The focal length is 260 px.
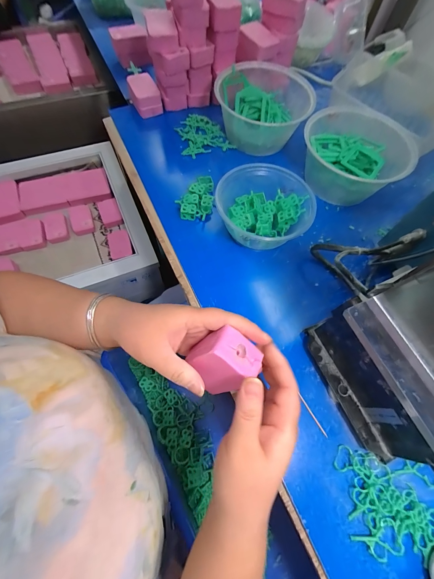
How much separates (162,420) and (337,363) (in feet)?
0.916

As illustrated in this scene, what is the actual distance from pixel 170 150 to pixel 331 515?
56.3cm

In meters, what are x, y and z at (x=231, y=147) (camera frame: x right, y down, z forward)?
(0.026, -0.262, 0.478)

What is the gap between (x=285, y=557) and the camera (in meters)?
0.339

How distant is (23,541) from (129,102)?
657 millimetres

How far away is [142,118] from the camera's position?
0.496 metres

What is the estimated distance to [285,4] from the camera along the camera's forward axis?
1.424ft

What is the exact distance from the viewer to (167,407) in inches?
16.39

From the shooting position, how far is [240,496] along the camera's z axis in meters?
0.181

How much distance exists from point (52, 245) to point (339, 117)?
0.626 metres

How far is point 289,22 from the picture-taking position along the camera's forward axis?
460 millimetres

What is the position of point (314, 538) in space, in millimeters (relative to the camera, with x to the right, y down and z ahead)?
(95, 241, 250)

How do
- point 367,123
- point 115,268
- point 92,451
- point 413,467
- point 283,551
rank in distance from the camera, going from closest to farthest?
1. point 92,451
2. point 413,467
3. point 283,551
4. point 367,123
5. point 115,268

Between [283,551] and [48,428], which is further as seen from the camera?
[283,551]

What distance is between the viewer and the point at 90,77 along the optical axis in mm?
727

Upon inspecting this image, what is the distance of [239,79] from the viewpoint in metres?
0.454

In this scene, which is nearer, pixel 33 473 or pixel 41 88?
pixel 33 473

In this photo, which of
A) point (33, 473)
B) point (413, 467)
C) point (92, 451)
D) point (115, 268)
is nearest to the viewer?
point (33, 473)

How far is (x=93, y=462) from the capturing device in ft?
0.642

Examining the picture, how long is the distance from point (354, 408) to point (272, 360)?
0.453 ft

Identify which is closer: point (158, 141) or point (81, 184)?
point (158, 141)

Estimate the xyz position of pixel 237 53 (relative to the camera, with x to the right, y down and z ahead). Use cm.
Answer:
(3.7, -42.2, 46.2)

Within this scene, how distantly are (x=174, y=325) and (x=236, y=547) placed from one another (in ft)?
0.537
